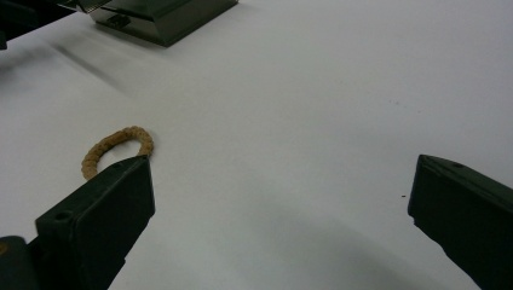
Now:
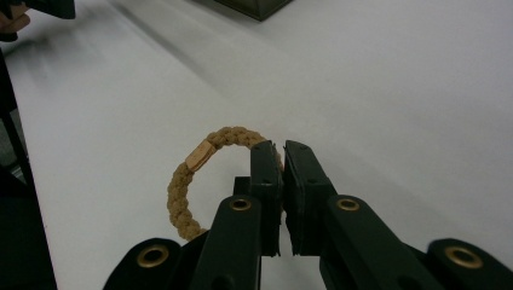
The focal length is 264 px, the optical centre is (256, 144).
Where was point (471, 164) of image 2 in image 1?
[283, 114]
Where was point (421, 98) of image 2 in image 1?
[263, 81]
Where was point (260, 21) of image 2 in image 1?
[167, 47]
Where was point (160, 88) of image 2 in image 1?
[82, 99]
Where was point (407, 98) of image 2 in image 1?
[254, 83]
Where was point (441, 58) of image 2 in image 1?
[280, 57]
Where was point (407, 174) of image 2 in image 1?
[243, 126]
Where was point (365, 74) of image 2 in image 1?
[231, 72]
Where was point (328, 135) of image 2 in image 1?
[198, 111]
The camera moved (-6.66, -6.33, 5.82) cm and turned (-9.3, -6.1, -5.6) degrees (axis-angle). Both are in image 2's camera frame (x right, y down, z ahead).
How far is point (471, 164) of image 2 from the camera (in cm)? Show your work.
Same point in image 1: (283, 114)
Lens distortion: small
Corrected for the turn = (283, 114) rotated by (9.3, 6.1, 5.6) degrees = (318, 73)
Disparity in x = 318 - 471 = -153 px
Pixels from centre = 318 - 256 = 62 px
Depth = (focal length * move right - pixels from centre * move ahead) / disparity = (264 * (-6.66) - 62 * 5.82) / (-153) = (-1758.24 - 360.84) / (-153) = -2119.08 / (-153) = 13.9 cm
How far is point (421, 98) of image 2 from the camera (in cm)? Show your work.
Same point in image 1: (263, 81)
Lens distortion: small
Corrected for the turn = (263, 81) rotated by (9.3, 6.1, 5.6) degrees = (301, 35)
Disparity in x = 301 - 421 = -120 px
Pixels from centre = 301 - 256 = 45 px
Depth = (focal length * move right - pixels from centre * move ahead) / disparity = (264 * (-6.66) - 45 * 5.82) / (-120) = (-1758.24 - 261.9) / (-120) = -2020.14 / (-120) = 16.8 cm
